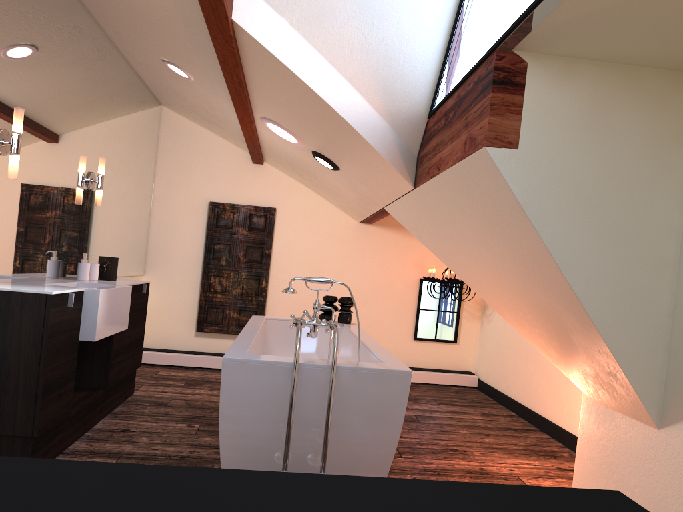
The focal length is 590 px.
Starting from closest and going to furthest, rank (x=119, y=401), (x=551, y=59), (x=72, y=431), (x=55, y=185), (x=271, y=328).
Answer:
1. (x=551, y=59)
2. (x=72, y=431)
3. (x=55, y=185)
4. (x=119, y=401)
5. (x=271, y=328)

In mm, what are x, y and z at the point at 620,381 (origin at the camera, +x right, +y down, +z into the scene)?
(1090, 396, 2307)

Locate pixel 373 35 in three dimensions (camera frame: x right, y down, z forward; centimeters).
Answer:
(15, -117, 284)

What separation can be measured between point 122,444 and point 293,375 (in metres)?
1.39

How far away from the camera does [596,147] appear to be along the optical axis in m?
2.21

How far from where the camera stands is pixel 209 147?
19.1 feet

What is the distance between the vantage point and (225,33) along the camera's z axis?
2591mm

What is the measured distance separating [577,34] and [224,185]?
4.30m

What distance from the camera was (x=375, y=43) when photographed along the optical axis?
9.41 ft

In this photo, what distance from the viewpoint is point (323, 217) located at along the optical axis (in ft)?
19.4

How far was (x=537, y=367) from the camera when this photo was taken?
15.1 ft

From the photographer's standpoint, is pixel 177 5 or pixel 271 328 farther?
pixel 271 328

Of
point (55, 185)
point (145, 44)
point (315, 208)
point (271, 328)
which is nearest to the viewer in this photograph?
point (55, 185)

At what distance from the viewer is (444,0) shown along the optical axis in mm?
2775

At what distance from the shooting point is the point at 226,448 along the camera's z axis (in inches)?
101

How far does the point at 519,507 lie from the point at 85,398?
3.12 m

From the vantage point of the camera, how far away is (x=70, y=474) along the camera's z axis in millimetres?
740

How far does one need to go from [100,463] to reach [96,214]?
12.2 ft

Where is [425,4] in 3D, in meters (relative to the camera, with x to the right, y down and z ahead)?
(0.39, -1.29, 2.78)

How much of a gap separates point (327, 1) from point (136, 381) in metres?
3.41

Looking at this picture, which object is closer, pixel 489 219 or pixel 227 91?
pixel 489 219

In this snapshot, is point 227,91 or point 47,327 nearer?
point 47,327

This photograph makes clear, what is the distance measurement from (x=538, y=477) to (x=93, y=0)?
3716 mm
